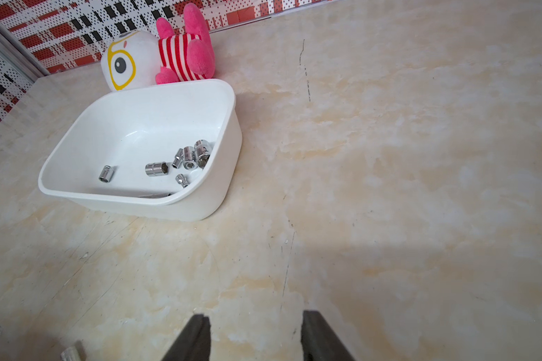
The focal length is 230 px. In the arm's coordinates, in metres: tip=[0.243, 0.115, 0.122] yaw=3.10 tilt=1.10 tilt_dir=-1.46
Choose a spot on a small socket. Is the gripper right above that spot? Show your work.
Small socket: pixel (158, 168)
Where the gripper would land: (292, 352)
Offset right in the picture ≈ -0.160 m
Offset up in the picture ≈ 0.198 m
Picture right, in the arm's axes = (cos(yaw), sin(yaw)) = (cos(3.10), sin(3.10)) = (-0.999, 0.042)
Picture up, in the arm's axes = (-sin(yaw), cos(yaw)) = (-0.042, -0.999)
Move = offset right × picture right + offset up × picture up = -0.160 × (-0.999, 0.042) + 0.198 × (-0.042, -0.999) = (0.152, -0.205) m
Target = tip + move = (0.243, 0.115) + (0.152, -0.205) = (0.395, -0.090) m
Distance to move = √(0.152² + (-0.205)²) = 0.255 m
Lined up (within 0.02 m)? 0.255 ≥ 0.02, so no
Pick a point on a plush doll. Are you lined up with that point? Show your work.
Plush doll: pixel (142, 59)
Where the gripper would land: (292, 352)
Offset right in the picture ≈ -0.191 m
Offset up in the picture ≈ 0.362 m
Picture right, in the arm's axes = (cos(yaw), sin(yaw)) = (cos(3.10), sin(3.10)) = (-0.999, 0.042)
Picture up, in the arm's axes = (-sin(yaw), cos(yaw)) = (-0.042, -0.999)
Move = offset right × picture right + offset up × picture up = -0.191 × (-0.999, 0.042) + 0.362 × (-0.042, -0.999) = (0.176, -0.370) m
Target = tip + move = (0.243, 0.115) + (0.176, -0.370) = (0.419, -0.255) m
Distance to move = √(0.176² + (-0.370)²) = 0.410 m
Lined up (within 0.02 m)? 0.410 ≥ 0.02, so no
